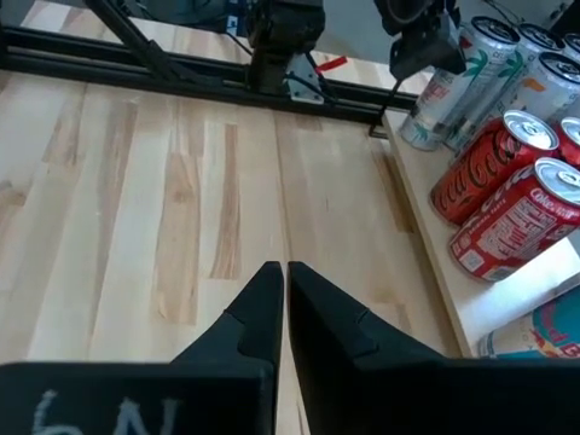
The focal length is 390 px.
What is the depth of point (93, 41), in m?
0.545
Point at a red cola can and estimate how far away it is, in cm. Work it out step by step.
Pixel: (541, 204)
Endpoints: (469, 272), (578, 171)
Span in pixels = √((578 − 469)² + (272 − 171)²) = 149 px
Actual span ≈ 12.7 cm
Distance from the camera = focal length × actual span ÷ span in pixels = 390 × 12.7 ÷ 149 = 33.2 cm
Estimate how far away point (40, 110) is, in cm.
47.4
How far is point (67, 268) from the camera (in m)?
0.362
